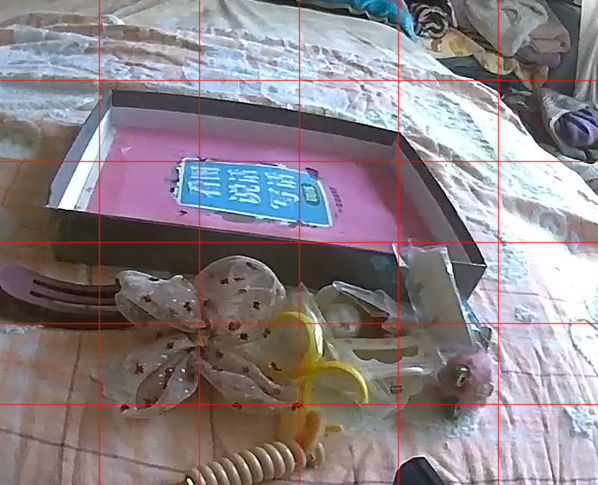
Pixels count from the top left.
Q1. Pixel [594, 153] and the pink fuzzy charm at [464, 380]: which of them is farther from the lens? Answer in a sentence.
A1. In this photo, of pixel [594, 153] and the pink fuzzy charm at [464, 380], the more distant one is pixel [594, 153].

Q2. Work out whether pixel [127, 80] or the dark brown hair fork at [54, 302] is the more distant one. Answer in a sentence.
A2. As for pixel [127, 80] and the dark brown hair fork at [54, 302], the farther away is pixel [127, 80].

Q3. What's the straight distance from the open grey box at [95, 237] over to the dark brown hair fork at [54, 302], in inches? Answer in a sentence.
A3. Taking depth into account, the open grey box at [95, 237] and the dark brown hair fork at [54, 302] are 2.0 inches apart.

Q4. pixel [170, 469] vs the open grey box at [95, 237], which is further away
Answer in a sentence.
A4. Between the open grey box at [95, 237] and pixel [170, 469], the one that lies farther from the camera is the open grey box at [95, 237].

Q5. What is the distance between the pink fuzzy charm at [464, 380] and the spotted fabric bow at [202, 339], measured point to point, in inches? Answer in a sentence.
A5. The spotted fabric bow at [202, 339] lies at a distance from the pink fuzzy charm at [464, 380] of about 6.2 inches.

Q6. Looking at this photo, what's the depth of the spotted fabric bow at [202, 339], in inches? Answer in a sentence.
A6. The depth of the spotted fabric bow at [202, 339] is 10.3 inches.

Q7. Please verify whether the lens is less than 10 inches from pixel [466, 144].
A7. no

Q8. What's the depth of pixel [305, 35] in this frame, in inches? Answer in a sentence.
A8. Pixel [305, 35] lies at roughly 38.6 inches from the camera.

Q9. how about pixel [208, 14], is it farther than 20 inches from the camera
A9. yes

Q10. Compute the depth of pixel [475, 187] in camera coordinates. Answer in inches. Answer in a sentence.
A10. Pixel [475, 187] has a depth from the camera of 21.5 inches.

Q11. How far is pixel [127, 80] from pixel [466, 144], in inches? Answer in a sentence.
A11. In the real scene, pixel [127, 80] and pixel [466, 144] are separated by 18.1 inches, point to point.

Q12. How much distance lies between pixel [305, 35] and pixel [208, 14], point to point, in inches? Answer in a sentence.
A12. Measured point to point, pixel [305, 35] and pixel [208, 14] are 8.2 inches apart.

